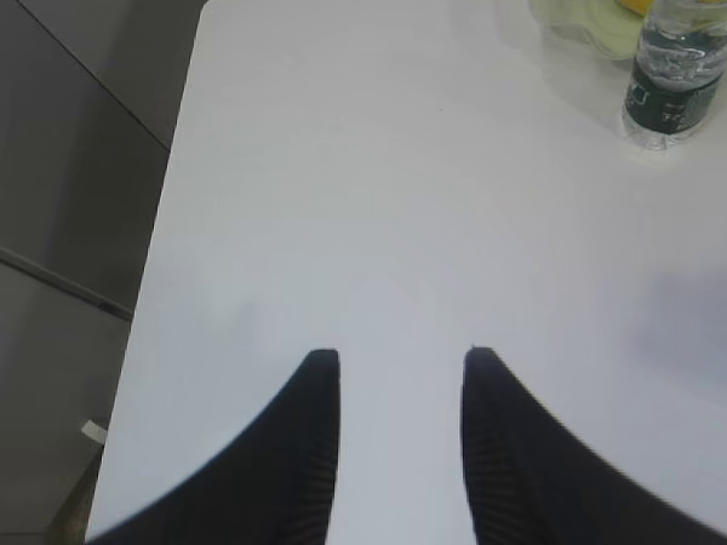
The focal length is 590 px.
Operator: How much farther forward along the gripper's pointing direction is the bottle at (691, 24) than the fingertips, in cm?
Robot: About 30.0 centimetres.
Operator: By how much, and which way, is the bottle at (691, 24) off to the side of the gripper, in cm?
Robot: 18.5 centimetres right, approximately.
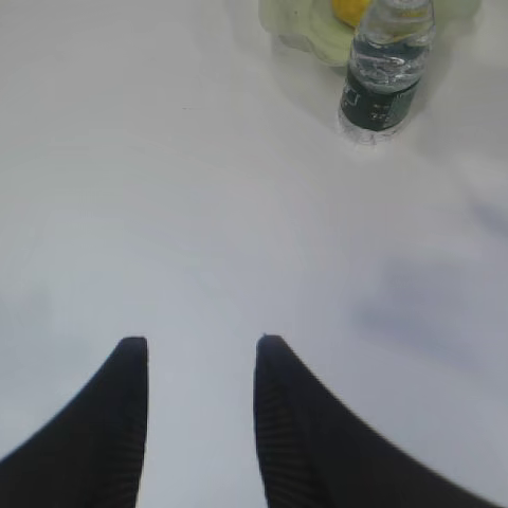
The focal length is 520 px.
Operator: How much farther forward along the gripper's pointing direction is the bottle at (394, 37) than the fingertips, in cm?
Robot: About 31.3 centimetres.
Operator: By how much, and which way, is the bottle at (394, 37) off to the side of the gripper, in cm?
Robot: 14.5 centimetres right, approximately.
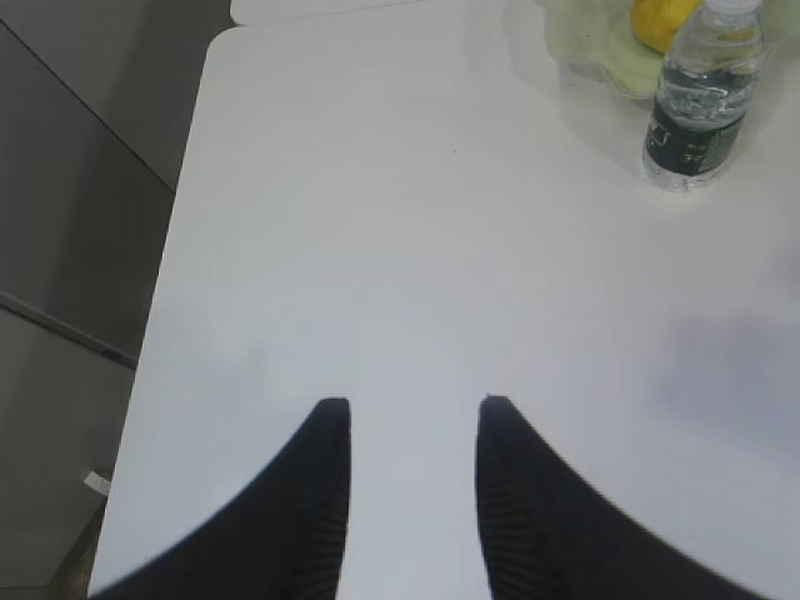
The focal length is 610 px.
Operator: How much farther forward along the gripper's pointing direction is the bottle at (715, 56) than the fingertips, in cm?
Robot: About 29.8 centimetres.
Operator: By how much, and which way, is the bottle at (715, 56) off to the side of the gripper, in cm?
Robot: 18.5 centimetres right, approximately.
